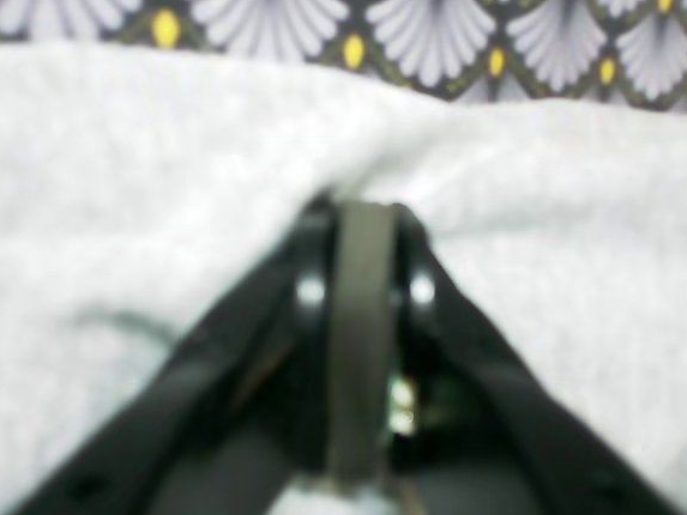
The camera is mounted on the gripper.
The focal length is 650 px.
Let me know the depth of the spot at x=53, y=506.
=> The depth is 2.4 in.
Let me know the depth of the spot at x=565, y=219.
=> The depth is 5.0 in.
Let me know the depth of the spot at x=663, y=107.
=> The depth is 7.0 in.
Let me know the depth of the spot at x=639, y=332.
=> The depth is 5.2 in.
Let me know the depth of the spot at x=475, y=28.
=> The depth is 5.7 in.
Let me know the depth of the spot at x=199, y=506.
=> The depth is 2.9 in.
